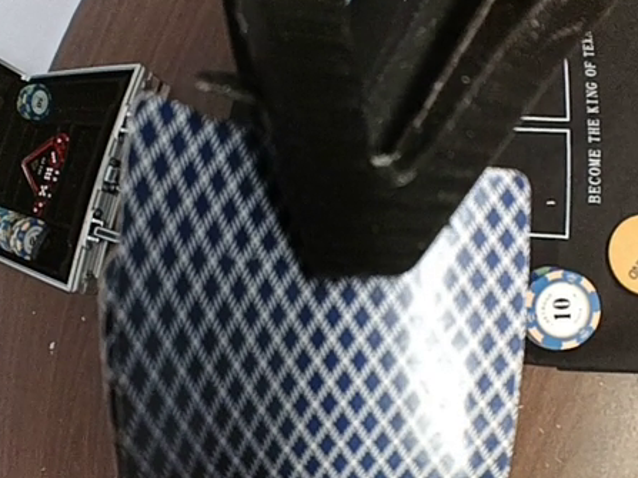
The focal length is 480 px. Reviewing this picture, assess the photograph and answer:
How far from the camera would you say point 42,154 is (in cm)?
45.3

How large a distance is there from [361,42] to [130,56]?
0.834ft

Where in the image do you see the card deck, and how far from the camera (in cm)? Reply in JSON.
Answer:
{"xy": [314, 435], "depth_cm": 5.4}

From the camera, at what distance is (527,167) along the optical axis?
274 millimetres

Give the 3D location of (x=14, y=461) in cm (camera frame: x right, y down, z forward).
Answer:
(-33.1, 23.3, 40.8)

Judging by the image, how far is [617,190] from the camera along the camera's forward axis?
24.9 centimetres

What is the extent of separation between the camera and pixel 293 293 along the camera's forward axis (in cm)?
5.5

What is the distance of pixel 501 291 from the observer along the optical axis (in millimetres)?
63

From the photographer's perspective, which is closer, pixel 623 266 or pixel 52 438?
pixel 623 266

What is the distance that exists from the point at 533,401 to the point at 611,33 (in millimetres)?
251

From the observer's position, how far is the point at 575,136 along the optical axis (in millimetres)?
265

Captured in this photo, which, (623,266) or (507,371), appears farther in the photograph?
(623,266)

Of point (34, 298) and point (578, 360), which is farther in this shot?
point (34, 298)

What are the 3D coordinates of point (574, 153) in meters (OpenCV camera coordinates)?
(0.156, -0.054, 0.264)

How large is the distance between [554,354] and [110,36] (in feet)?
1.714

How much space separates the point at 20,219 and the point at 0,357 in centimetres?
16.5

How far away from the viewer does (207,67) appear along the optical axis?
15.62 inches

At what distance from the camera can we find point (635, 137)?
0.249m
